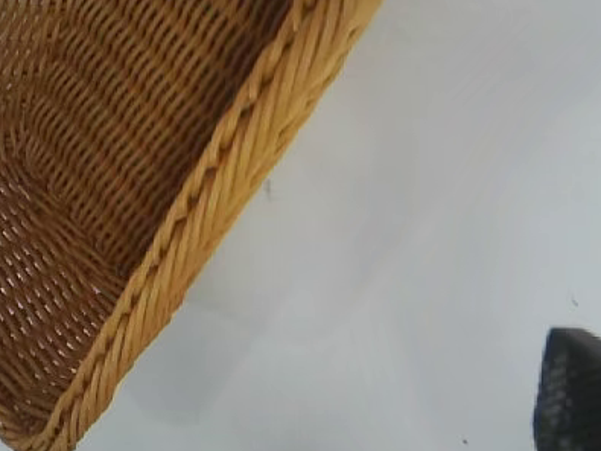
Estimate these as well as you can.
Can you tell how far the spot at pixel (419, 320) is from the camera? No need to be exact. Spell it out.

twenty-nine centimetres

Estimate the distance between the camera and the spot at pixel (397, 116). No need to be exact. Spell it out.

twenty-eight centimetres

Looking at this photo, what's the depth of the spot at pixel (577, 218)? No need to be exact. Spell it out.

twenty-five centimetres

